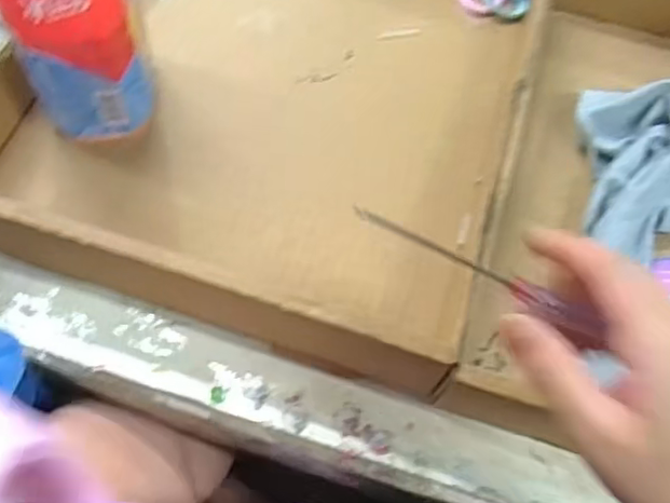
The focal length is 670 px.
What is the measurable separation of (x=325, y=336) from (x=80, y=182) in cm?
20.3

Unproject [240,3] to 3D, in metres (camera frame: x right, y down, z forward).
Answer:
(-0.079, -0.201, 0.546)

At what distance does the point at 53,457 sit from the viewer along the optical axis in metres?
0.20

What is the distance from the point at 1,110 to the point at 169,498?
0.935 ft

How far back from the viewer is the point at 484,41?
53.0cm

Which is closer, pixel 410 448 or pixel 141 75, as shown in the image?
pixel 410 448

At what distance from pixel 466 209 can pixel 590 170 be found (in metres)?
0.10

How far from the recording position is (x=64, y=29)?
38.0 centimetres

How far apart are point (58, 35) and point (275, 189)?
6.66 inches

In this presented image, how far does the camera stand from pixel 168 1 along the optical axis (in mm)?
536

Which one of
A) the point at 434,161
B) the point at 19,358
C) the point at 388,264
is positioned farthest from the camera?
the point at 434,161

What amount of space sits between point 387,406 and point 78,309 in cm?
21.1

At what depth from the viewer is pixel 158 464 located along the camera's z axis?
41.5cm

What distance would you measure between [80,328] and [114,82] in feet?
0.53

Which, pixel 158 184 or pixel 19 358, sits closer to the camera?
pixel 19 358

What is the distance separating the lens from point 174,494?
0.42 m

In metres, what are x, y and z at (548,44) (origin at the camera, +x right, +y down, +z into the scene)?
(0.168, -0.164, 0.546)

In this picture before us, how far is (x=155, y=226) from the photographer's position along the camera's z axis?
44.2 centimetres

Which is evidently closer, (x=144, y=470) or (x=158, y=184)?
(x=144, y=470)

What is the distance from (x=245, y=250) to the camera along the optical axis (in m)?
0.44

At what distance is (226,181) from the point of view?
470mm

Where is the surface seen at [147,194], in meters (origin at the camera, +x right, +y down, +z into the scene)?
(-0.131, -0.039, 0.457)

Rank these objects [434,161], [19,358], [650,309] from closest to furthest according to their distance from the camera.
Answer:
[650,309] < [19,358] < [434,161]
